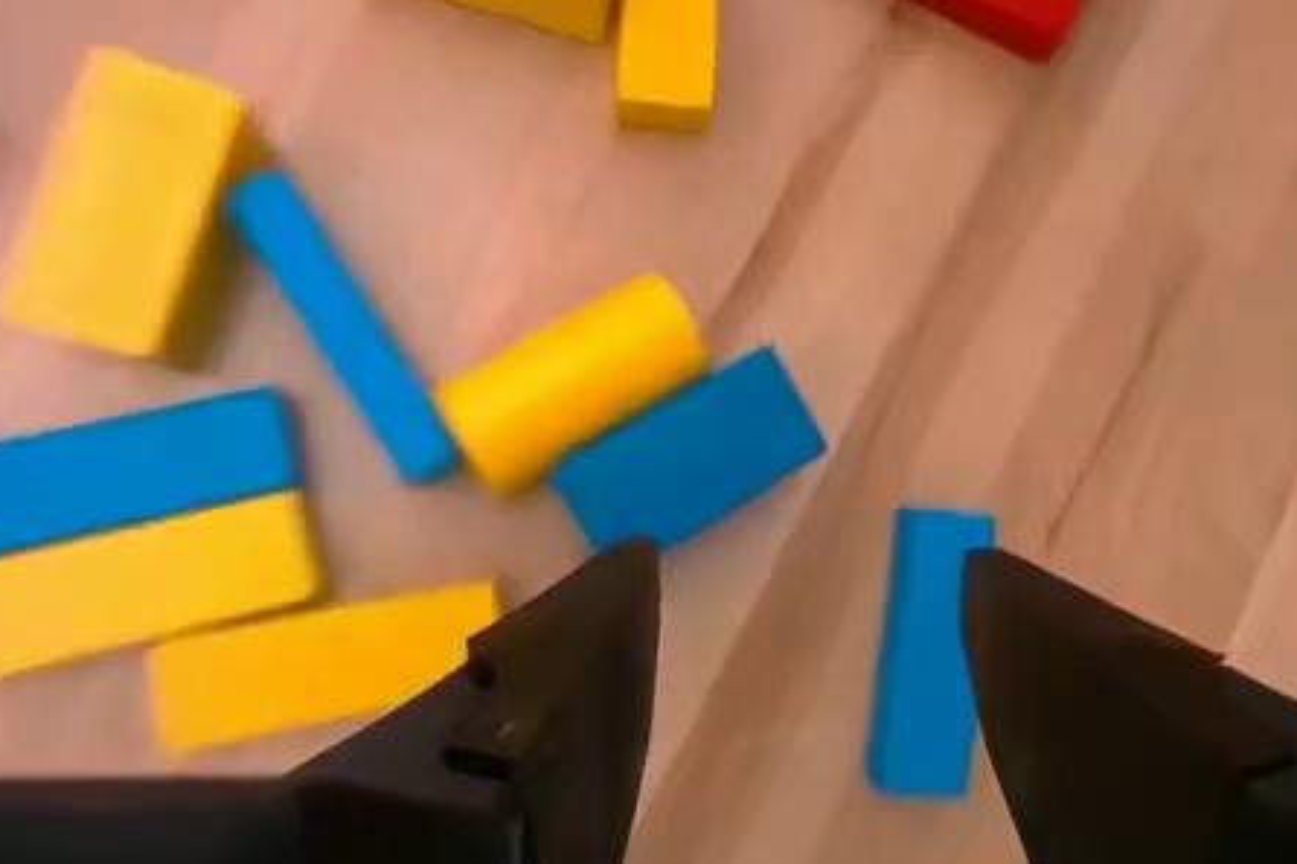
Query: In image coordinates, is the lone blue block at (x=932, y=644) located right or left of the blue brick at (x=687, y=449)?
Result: Right
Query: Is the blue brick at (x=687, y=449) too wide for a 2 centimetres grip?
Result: Yes
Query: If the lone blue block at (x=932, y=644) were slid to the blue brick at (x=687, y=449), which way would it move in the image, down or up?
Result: Up
